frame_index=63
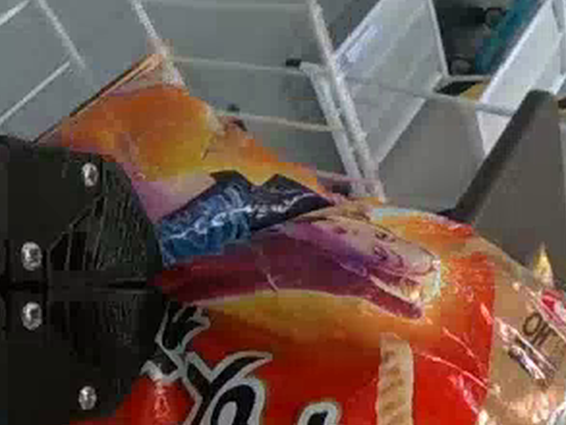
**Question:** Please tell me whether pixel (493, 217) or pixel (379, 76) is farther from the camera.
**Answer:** Out of pixel (493, 217) and pixel (379, 76), the one further from the camera is pixel (379, 76).

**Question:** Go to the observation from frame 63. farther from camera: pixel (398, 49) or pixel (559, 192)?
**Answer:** Between pixel (398, 49) and pixel (559, 192), the object deeper in the scene is pixel (398, 49).

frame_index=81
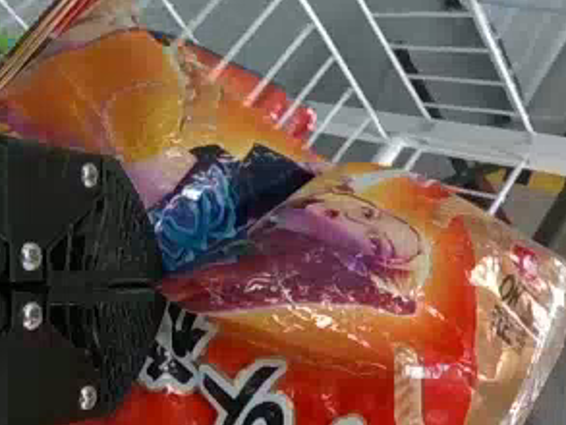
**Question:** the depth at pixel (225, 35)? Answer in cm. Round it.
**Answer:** From where the picture was taken, pixel (225, 35) is about 159 cm away.

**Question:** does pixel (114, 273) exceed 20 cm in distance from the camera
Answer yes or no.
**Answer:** No

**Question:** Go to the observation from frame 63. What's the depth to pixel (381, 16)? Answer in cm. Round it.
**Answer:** The camera sees pixel (381, 16) at a depth of 200 cm.

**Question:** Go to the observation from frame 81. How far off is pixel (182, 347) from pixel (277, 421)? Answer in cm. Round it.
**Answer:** The direct distance between pixel (277, 421) and pixel (182, 347) works out to 3 cm.

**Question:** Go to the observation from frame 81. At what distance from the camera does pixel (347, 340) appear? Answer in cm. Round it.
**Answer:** The scene depth at pixel (347, 340) is 17 cm.

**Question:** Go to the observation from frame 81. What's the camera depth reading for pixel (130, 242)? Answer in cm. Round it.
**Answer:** Along the camera's viewing axis, pixel (130, 242) is 18 cm out.

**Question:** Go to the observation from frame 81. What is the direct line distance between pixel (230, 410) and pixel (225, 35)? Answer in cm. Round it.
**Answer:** Pixel (225, 35) lies at a distance from pixel (230, 410) of about 147 cm.

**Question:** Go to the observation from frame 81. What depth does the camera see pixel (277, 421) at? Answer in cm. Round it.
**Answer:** The scene depth at pixel (277, 421) is 18 cm.

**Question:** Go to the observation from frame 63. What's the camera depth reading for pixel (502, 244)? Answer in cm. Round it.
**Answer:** The camera is separated from pixel (502, 244) by 111 cm.

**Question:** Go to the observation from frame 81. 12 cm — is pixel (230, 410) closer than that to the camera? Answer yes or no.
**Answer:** No

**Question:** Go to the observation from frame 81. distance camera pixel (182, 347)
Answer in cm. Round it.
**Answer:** Pixel (182, 347) sits 19 cm from the camera.

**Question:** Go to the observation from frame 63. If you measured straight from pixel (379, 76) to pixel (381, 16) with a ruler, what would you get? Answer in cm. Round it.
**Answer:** A straight line from pixel (379, 76) to pixel (381, 16) would be 15 cm long.

